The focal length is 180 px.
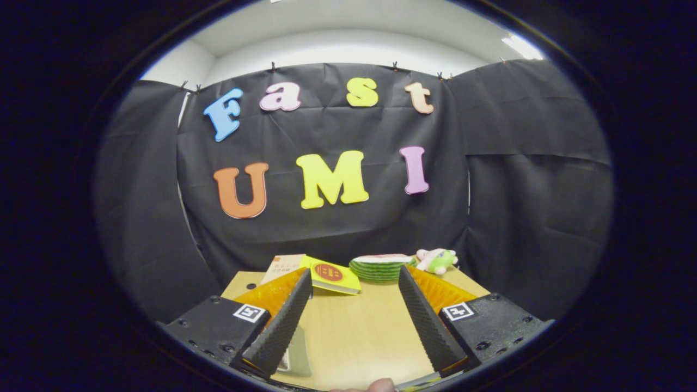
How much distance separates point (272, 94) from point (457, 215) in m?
1.44

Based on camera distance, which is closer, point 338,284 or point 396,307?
point 396,307

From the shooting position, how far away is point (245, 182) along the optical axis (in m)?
0.81

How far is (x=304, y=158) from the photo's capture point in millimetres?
856

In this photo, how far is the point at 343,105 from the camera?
0.84m

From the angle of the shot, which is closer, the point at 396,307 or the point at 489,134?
the point at 396,307

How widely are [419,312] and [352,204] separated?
2.777 ft

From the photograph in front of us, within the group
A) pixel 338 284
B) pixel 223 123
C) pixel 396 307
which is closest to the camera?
pixel 396 307

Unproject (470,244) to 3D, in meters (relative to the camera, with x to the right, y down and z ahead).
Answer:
(0.824, 0.338, 1.049)

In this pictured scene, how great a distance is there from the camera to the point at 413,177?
967 millimetres

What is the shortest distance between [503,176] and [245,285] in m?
1.55

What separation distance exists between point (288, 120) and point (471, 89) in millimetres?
1186

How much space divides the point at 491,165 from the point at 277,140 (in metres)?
1.23

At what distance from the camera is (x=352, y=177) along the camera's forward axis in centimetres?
91.2

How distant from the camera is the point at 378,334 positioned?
15.97 inches

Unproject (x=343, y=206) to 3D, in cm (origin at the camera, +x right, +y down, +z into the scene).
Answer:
(-6.0, 1.9, 92.1)

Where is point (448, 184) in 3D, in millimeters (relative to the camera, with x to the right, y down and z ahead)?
(597, -139, 1020)

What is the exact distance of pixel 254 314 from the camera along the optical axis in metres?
0.06

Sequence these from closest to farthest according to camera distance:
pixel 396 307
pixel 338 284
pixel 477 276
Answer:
1. pixel 396 307
2. pixel 338 284
3. pixel 477 276

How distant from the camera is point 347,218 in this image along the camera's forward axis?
92.7 centimetres

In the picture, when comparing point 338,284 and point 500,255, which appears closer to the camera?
point 338,284

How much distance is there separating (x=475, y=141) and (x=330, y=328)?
1335mm

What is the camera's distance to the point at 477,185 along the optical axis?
3.165ft
